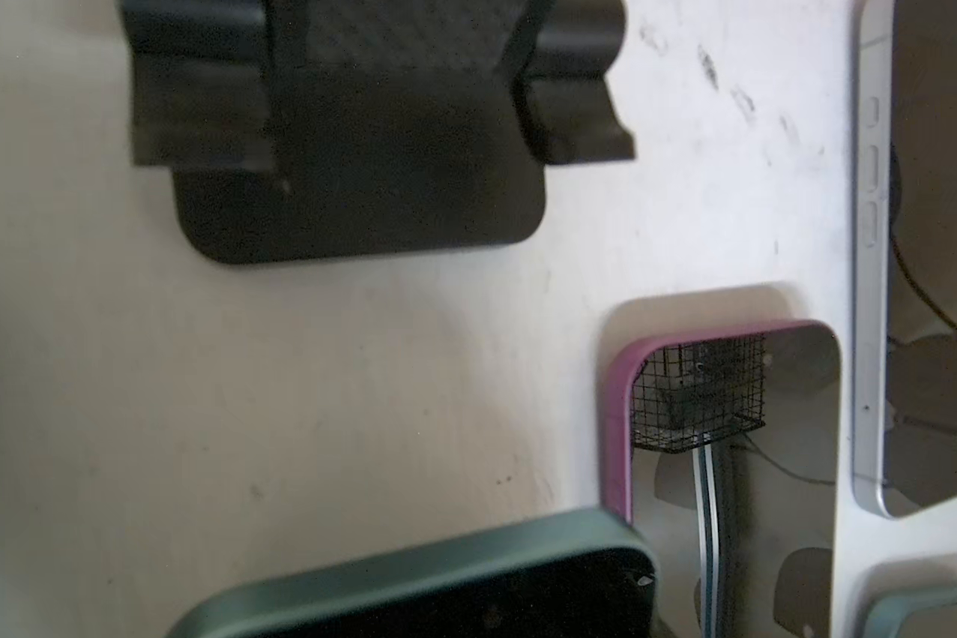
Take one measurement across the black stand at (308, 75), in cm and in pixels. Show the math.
True span ≈ 6.7 cm
Edge pixels: (131, 88), (615, 54)
Apparent span = sqrt((615 - 131)^2 + (88 - 54)^2) = 485 px
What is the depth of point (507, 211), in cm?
10.1
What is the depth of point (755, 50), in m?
0.131
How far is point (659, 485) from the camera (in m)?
0.120
